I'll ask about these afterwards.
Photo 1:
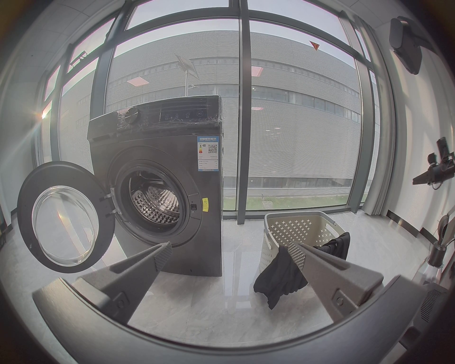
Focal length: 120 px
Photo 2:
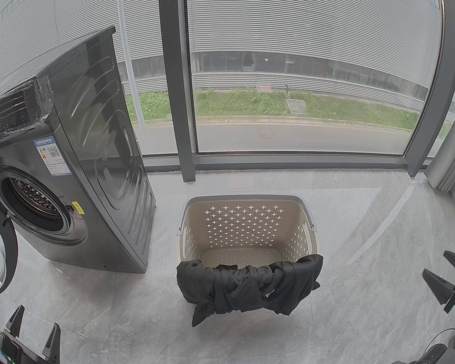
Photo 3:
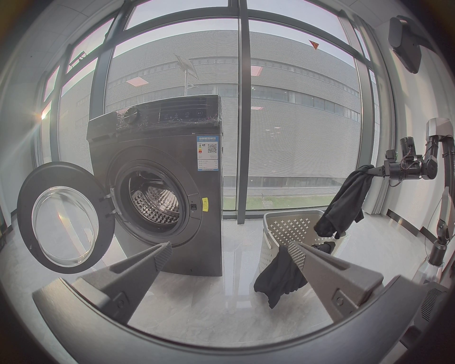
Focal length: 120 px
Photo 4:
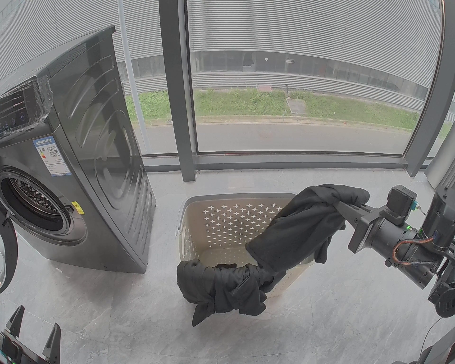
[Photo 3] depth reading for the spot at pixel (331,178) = 110.5 centimetres
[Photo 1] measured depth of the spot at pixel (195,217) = 44.8 centimetres
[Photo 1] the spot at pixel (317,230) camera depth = 59.0 centimetres
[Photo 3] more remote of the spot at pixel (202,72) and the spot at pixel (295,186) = The spot at pixel (295,186)
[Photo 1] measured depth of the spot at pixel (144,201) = 56.7 centimetres
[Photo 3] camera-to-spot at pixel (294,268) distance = 35.4 centimetres
